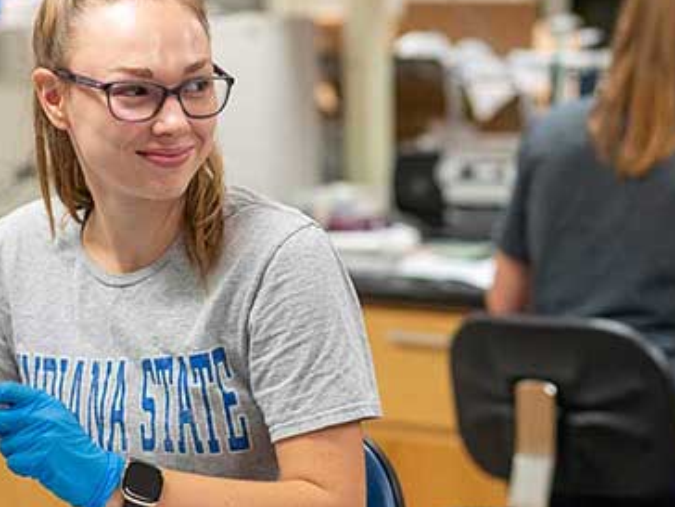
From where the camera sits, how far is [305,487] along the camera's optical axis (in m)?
2.80

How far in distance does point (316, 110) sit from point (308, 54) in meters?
0.14

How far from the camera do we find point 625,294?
4.48m

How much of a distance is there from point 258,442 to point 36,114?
46 cm

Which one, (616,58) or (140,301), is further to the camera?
(616,58)

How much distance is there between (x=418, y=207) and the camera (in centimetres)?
623

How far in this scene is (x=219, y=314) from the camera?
291 centimetres

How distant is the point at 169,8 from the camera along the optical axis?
2877 millimetres

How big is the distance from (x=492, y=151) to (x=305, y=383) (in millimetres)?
3224

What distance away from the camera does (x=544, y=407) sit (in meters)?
4.24

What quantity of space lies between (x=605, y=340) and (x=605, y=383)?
0.31 feet

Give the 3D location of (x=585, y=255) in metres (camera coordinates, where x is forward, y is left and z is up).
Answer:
(4.53, -0.39, 0.00)

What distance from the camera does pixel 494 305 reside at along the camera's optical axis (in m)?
4.87

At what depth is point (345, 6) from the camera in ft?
21.5

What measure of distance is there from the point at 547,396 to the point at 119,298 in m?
1.34

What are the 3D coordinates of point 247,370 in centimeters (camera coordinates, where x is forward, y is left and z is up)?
(293, 9, -12)

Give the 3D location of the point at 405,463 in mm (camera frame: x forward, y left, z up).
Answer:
(5273, -124, -383)

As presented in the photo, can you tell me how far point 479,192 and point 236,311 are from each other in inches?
125

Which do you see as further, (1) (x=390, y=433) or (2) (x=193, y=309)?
(1) (x=390, y=433)

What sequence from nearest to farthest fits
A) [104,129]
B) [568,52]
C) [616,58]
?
[104,129] → [616,58] → [568,52]

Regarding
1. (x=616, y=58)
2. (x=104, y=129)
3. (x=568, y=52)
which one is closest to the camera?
(x=104, y=129)

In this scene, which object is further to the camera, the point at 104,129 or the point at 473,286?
the point at 473,286

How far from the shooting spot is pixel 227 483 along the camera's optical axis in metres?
2.80
